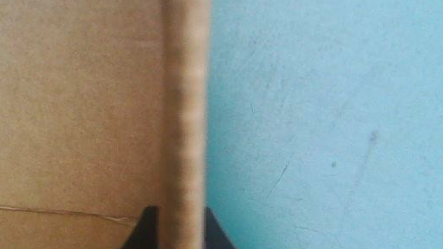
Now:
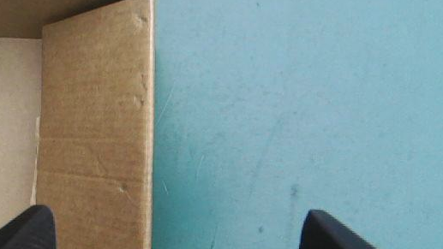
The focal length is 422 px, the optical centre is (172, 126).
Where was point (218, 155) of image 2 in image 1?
[306, 89]
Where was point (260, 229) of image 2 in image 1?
[333, 164]
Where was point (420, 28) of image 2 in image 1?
out of view
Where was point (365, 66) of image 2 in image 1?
out of view
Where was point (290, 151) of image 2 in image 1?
[377, 99]
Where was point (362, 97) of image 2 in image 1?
out of view
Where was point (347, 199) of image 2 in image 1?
[425, 154]
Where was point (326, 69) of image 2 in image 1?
[430, 29]
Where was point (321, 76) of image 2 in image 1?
[424, 34]
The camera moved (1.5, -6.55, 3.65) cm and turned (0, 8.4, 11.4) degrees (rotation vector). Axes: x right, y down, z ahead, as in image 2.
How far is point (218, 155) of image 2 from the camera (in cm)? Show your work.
Same point in image 1: (306, 89)
Lens distortion: small
Corrected for the turn = (306, 89) rotated by (0, -8.4, -11.4) degrees = (231, 71)
Parallax in y = 71 - 155 = -84 px
Pixels from centre = 71 - 126 = -55 px
Depth = (focal length × move down - pixels from centre × move ahead) / parallax = (422 × (-6.55) - (-55) × 3.65) / (-84) = (-2764.1 - (-200.75)) / (-84) = -2563.35 / (-84) = 30.5 cm
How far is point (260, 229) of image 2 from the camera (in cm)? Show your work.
Same point in image 1: (333, 164)
Lens distortion: small
Corrected for the turn = (333, 164) rotated by (0, -8.4, -11.4) degrees = (270, 137)
Parallax in y = 137 - 229 = -92 px
Pixels from centre = 137 - 126 = 11 px
Depth = (focal length × move down - pixels from centre × move ahead) / parallax = (422 × (-6.55) - 11 × 3.65) / (-92) = (-2764.1 - 40.15) / (-92) = -2804.25 / (-92) = 30.5 cm
